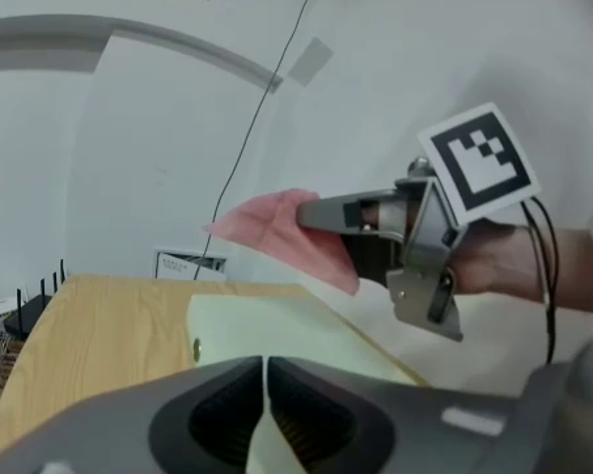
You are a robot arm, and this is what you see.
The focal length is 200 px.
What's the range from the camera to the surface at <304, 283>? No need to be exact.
~62 cm.
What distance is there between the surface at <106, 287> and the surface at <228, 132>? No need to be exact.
~66 cm.
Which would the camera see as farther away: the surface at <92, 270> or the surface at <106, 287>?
The surface at <92, 270>.
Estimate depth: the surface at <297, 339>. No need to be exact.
~24 cm.
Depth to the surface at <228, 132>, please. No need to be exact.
~68 cm.
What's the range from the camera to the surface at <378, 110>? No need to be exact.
~51 cm.
